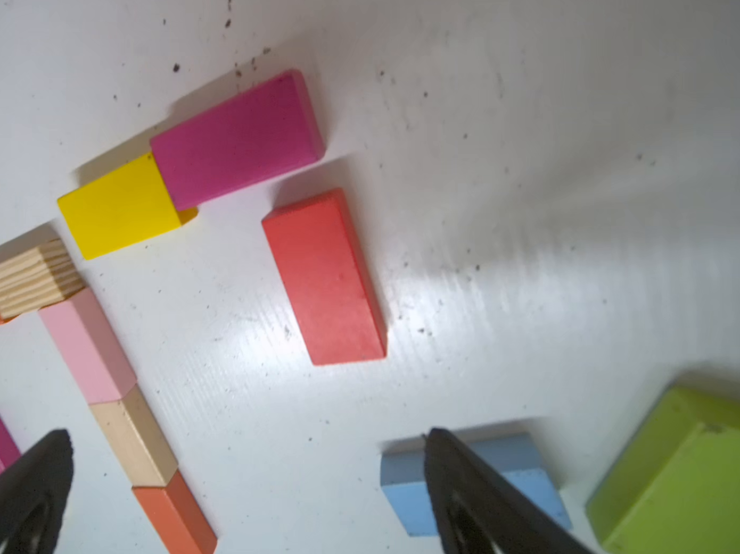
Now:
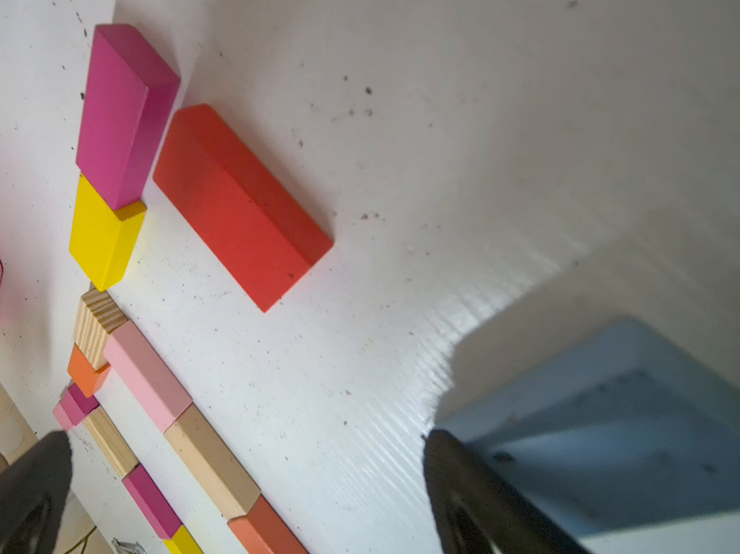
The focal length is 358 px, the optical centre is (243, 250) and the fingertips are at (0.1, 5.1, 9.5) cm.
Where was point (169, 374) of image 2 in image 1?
[120, 352]
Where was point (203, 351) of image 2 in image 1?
[185, 349]
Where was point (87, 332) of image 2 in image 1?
[21, 281]
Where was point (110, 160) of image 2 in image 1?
[214, 177]
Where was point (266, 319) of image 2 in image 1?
[300, 362]
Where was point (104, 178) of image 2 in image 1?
[187, 182]
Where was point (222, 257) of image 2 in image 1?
[293, 302]
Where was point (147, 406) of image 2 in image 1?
[81, 376]
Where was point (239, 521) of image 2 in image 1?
[154, 490]
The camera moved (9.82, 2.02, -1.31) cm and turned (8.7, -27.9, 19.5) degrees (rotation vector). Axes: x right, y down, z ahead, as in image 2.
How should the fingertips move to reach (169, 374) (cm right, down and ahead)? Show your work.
Match in image 1: (120, 352)
Lens distortion: small
Corrected for the turn = (120, 352) rotated by (-8.7, 27.9, -19.5) degrees = (347, 418)
Disparity in x = 347 - 169 = 178 px
Pixels from centre = 347 - 243 = 104 px
Depth = (focal length * move right - pixels from centre * move ahead) / disparity = (358 * 9.82 - 104 * (-1.31)) / 178 = (3515.56 - (-136.24)) / 178 = 3651.8 / 178 = 20.5 cm
Right of the camera ~ -4.2 cm
Down from the camera ~ 6.7 cm
From the fingertips = (right, down, depth) - fingertips = (-4.2, 6.7, 20.5) - (0.1, 5.1, 9.5) = (-4.3, 1.6, 11.0) cm
Is that point where the fingertips would close? no
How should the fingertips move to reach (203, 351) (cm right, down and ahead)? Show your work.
Match in image 1: (185, 349)
Lens distortion: small
Corrected for the turn = (185, 349) rotated by (-8.7, 27.9, -19.5) degrees = (416, 403)
Disparity in x = 416 - 203 = 213 px
Pixels from centre = 416 - 243 = 173 px
Depth = (focal length * move right - pixels from centre * move ahead) / disparity = (358 * 9.82 - 173 * (-1.31)) / 213 = (3515.56 - (-226.63)) / 213 = 3742.19 / 213 = 17.6 cm
Right of the camera ~ -2.0 cm
Down from the camera ~ 4.7 cm
From the fingertips = (right, down, depth) - fingertips = (-2.0, 4.7, 17.6) - (0.1, 5.1, 9.5) = (-2.1, -0.4, 8.1) cm
Is that point where the fingertips would close? no
